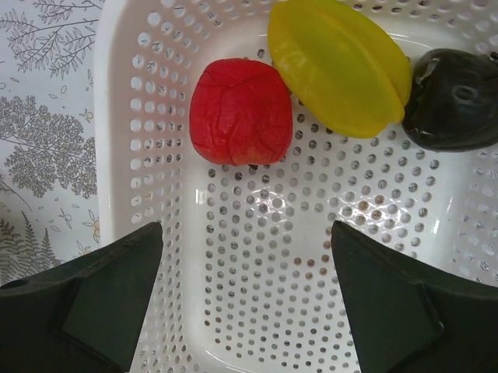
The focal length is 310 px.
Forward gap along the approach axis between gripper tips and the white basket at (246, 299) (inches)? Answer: 0.7 inches
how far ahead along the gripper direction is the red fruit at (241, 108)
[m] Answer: 0.057 meters
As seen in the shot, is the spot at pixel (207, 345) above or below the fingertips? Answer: below
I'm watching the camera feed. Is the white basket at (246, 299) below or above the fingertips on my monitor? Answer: below
